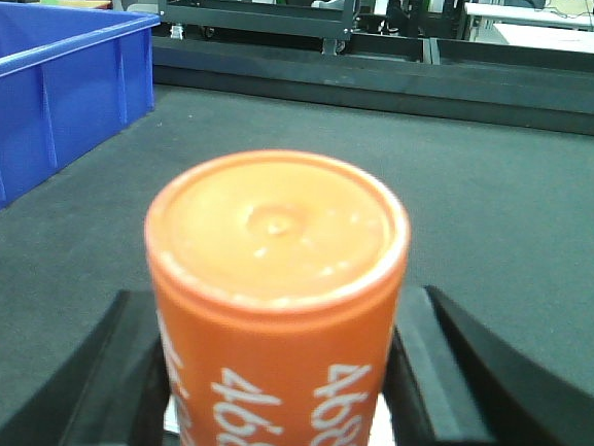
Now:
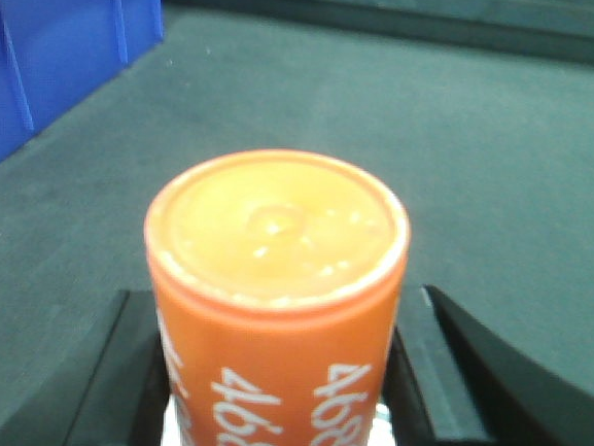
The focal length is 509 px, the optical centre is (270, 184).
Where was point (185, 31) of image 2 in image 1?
[171, 103]
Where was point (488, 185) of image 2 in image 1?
[403, 200]
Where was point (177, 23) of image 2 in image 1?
[164, 97]
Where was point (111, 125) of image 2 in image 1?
[116, 166]
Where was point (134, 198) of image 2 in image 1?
[137, 210]
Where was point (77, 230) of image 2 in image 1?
[95, 230]
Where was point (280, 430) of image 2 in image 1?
moved
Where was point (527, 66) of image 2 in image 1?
[441, 125]
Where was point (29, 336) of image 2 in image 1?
[66, 290]
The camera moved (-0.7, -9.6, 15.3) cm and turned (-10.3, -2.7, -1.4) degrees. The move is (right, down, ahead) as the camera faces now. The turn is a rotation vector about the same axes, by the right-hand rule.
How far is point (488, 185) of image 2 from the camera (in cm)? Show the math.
In image 1: (403, 200)
Lens distortion: small
Corrected for the turn = (403, 200) rotated by (10.3, 2.7, 1.4) degrees = (431, 111)
Disparity in y = 111 − 185 = -74 px
Pixels from centre = 111 − 184 = -73 px
Depth = (focal length × move down − pixels from centre × move ahead) / disparity = (509 × (-9.6) − (-73) × 15.3) / (-74) = (-4886.4 − (-1116.9)) / (-74) = -3769.5 / (-74) = 50.9 cm
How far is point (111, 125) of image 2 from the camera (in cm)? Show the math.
In image 1: (116, 166)
Lens distortion: small
Corrected for the turn = (116, 166) rotated by (10.3, 2.7, 1.4) degrees = (140, 70)
Disparity in y = 70 − 125 = -55 px
Pixels from centre = 70 − 184 = -114 px
Depth = (focal length × move down − pixels from centre × move ahead) / disparity = (509 × (-9.6) − (-114) × 15.3) / (-55) = (-4886.4 − (-1744.2)) / (-55) = -3142.2 / (-55) = 57.1 cm
